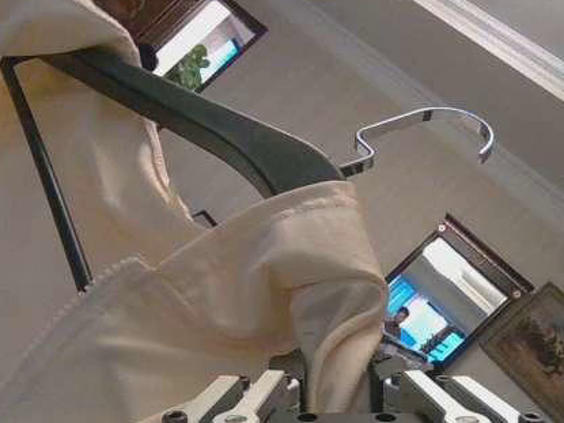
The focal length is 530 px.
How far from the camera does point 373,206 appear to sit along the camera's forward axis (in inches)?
150.32

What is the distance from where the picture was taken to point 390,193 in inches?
152.40

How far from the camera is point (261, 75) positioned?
15.239 feet

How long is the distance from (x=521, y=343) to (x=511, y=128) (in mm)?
1366

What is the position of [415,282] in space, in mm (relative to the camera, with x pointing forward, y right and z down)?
(3545, 904, 480)

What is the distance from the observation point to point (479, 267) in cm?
345.0

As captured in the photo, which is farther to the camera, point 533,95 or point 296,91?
point 296,91

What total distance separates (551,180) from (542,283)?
0.686 metres

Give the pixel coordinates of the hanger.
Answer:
(218, 127)

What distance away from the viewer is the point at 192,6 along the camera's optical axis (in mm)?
5198

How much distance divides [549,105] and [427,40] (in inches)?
36.62

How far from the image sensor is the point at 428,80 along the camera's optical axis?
3.830 meters

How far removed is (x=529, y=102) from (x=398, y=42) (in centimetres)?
113.5

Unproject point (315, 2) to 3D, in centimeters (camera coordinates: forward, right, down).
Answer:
(448.6, 28.6, -172.7)

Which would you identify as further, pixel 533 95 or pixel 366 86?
pixel 366 86

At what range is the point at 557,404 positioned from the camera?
303.9cm

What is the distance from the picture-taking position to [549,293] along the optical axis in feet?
10.754
